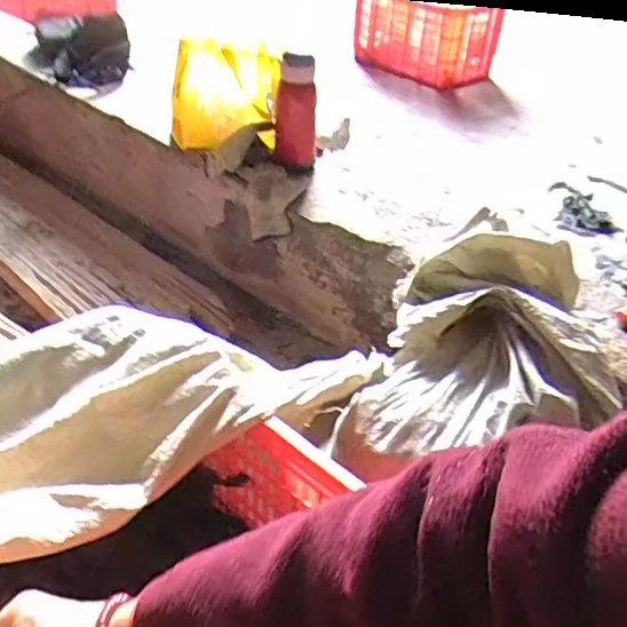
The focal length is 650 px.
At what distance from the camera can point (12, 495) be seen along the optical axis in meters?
0.59

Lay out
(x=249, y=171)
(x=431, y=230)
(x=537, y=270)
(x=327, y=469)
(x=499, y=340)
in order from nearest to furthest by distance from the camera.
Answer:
1. (x=327, y=469)
2. (x=499, y=340)
3. (x=537, y=270)
4. (x=431, y=230)
5. (x=249, y=171)

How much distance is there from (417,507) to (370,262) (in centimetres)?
81.4

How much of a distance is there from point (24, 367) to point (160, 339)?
0.496ft

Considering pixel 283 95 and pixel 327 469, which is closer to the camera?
pixel 327 469

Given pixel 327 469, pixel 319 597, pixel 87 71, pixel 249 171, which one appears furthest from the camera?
pixel 87 71

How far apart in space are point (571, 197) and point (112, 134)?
1.17m

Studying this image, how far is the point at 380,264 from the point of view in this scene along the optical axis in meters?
1.10

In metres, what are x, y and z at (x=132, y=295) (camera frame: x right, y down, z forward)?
(-0.354, -0.035, 1.272)

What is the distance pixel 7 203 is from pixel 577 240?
138.5 cm

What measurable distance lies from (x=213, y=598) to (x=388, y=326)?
795mm

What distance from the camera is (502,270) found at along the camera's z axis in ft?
3.00

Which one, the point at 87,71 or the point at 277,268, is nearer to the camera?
the point at 277,268

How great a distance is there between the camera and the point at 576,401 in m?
0.75

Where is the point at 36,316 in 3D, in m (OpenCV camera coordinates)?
(-0.541, 0.006, 1.269)

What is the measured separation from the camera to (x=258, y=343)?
1262mm

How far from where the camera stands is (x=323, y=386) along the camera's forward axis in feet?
2.52

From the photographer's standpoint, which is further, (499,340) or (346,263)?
(346,263)

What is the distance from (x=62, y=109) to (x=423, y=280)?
1082 millimetres

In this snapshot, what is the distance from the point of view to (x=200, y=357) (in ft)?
2.37

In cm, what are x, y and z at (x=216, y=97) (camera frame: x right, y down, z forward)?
(-19.2, -42.9, 129.4)

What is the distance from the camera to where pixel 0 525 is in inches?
22.25

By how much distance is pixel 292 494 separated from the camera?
27.17 inches
